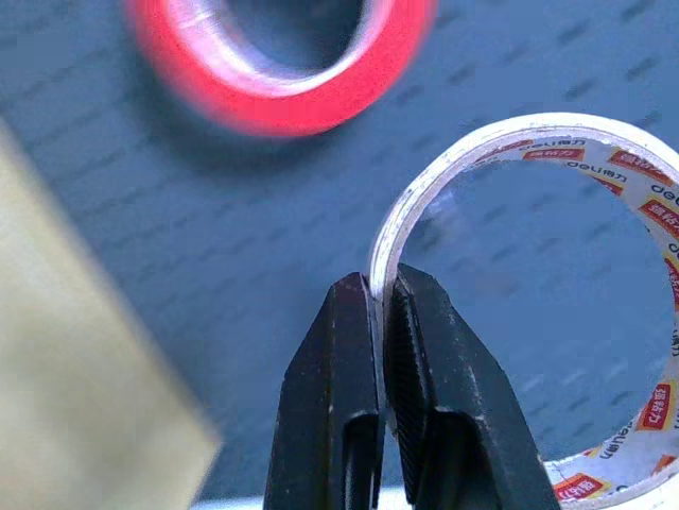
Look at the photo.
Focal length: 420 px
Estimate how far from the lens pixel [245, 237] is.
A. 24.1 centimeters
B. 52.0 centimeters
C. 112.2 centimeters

A

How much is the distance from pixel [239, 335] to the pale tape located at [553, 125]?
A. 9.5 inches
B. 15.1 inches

A

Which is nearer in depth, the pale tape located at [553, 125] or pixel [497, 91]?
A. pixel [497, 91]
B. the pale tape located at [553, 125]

B

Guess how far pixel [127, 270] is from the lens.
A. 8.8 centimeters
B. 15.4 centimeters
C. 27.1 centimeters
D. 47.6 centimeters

C

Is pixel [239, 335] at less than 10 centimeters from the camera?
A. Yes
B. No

B

